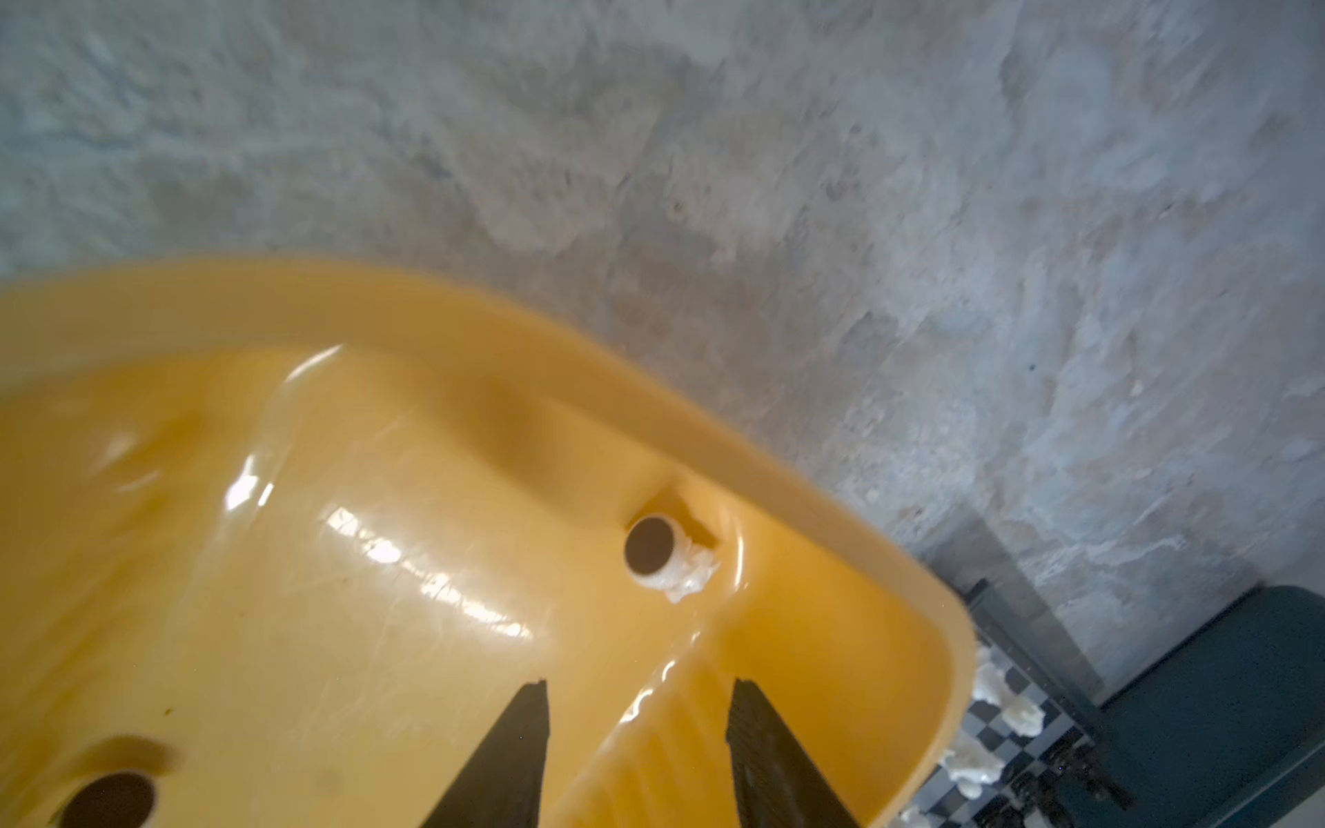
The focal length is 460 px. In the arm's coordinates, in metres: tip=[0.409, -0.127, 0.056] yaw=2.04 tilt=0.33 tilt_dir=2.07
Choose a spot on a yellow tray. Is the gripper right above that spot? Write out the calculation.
Yellow tray: at (333, 472)
Going straight down, the gripper lands at: (585, 567)
Gap right in the picture ≈ -0.053 m
Gap up in the picture ≈ 0.038 m
Picture right, in the arm's axes = (cos(yaw), sin(yaw)) = (cos(2.04), sin(2.04)) = (-0.452, 0.892)
Picture up, in the arm's axes = (-sin(yaw), cos(yaw)) = (-0.892, -0.452)
Move = gap right × picture right + gap up × picture up = -0.053 × (-0.452, 0.892) + 0.038 × (-0.892, -0.452) = (-0.010, -0.064) m
Target = tip + move = (0.409, -0.127) + (-0.010, -0.064) = (0.399, -0.191) m
Length of the move = √((-0.010)² + (-0.064)²) = 0.065 m
Lined up (within 0.02 m)? 0.065 ≥ 0.02, so no
